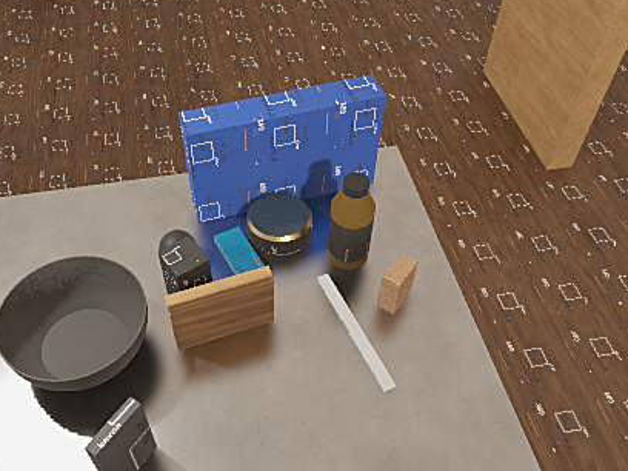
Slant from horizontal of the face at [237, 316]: 90 deg
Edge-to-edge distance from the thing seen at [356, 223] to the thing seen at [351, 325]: 1.9 centimetres
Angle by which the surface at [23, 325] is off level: 57 deg
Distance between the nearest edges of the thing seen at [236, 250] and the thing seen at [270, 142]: 3.3 centimetres
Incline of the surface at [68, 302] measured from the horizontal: 46 deg
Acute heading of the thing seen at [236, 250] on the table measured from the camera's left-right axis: 60 deg
